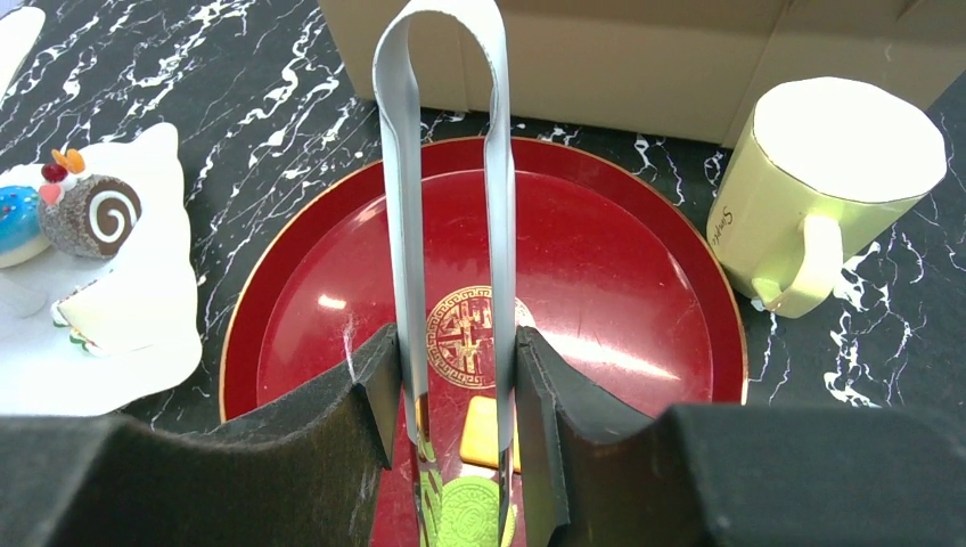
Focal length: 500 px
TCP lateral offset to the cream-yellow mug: right 7 inches
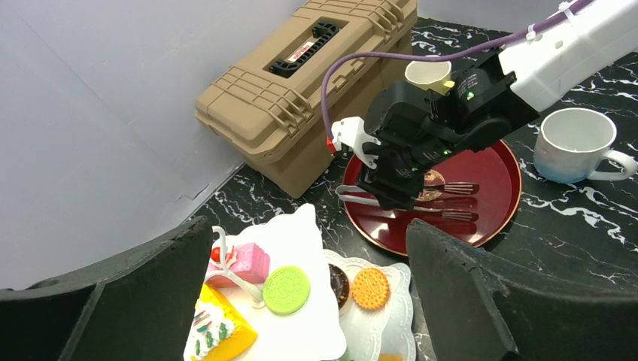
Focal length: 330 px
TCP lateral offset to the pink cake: left 2 inches
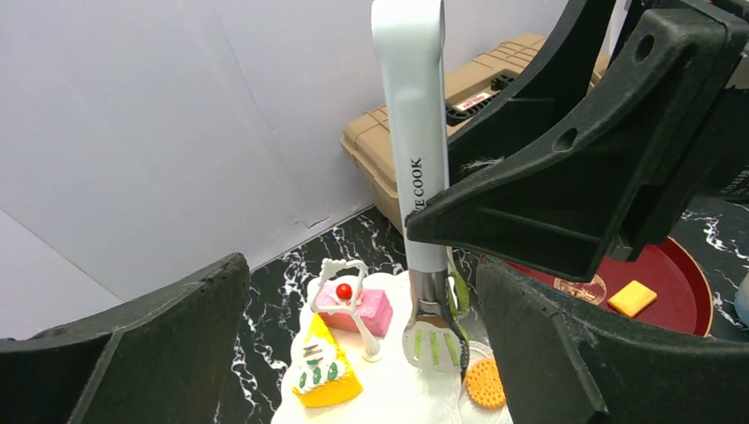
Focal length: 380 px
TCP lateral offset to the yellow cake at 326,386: left 1 inch
